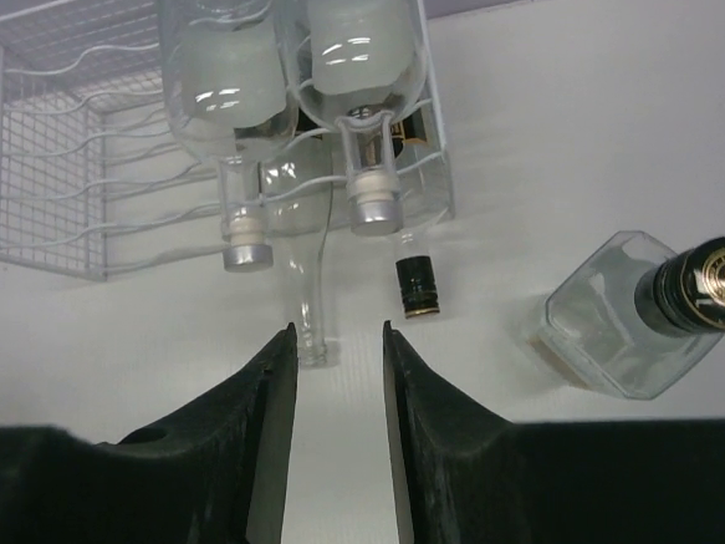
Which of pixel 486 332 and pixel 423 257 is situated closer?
pixel 423 257

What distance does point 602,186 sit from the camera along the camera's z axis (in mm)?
431

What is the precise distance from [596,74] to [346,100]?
0.877 ft

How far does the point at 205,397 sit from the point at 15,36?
504mm

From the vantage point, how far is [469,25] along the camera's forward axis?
1.597 ft

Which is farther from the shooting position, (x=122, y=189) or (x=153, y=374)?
(x=122, y=189)

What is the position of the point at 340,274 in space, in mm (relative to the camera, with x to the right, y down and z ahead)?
(-21, 2, 461)

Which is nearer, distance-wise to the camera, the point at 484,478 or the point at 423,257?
the point at 484,478

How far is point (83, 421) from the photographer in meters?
0.48

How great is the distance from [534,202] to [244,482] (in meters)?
0.41

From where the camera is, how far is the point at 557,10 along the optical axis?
0.47 meters

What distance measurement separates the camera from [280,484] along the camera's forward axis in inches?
4.59

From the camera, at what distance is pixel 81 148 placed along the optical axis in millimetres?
545

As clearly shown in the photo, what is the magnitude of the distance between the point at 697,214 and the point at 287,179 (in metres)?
0.37

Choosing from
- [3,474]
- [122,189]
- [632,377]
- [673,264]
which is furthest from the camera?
[122,189]

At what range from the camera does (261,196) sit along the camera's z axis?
0.34 meters

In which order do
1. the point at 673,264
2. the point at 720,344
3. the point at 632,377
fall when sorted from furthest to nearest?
the point at 720,344
the point at 632,377
the point at 673,264

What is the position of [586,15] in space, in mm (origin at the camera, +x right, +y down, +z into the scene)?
(214, -245, 466)

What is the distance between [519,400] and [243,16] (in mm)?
371

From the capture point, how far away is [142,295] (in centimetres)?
49.7

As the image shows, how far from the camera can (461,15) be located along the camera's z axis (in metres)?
0.49

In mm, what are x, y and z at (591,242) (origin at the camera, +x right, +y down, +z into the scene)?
(199, -26, 424)

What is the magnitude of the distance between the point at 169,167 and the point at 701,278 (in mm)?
494
